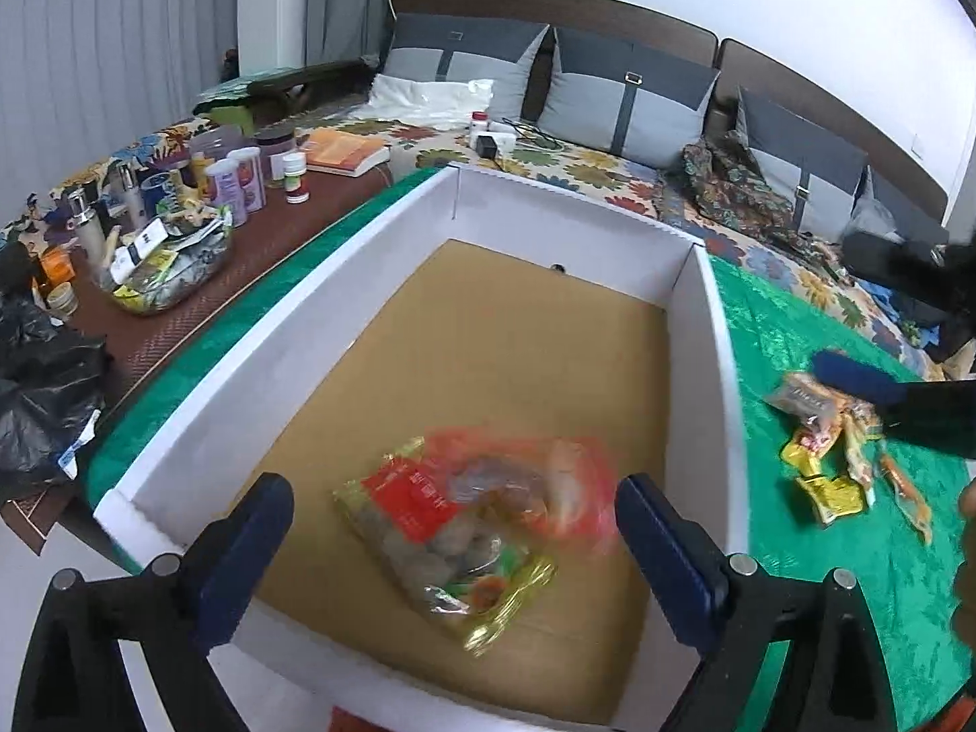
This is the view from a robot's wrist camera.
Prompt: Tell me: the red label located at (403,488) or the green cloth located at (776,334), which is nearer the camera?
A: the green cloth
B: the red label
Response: B

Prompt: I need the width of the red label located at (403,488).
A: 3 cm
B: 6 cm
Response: A

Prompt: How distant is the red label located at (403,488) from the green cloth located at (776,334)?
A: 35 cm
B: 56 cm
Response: B

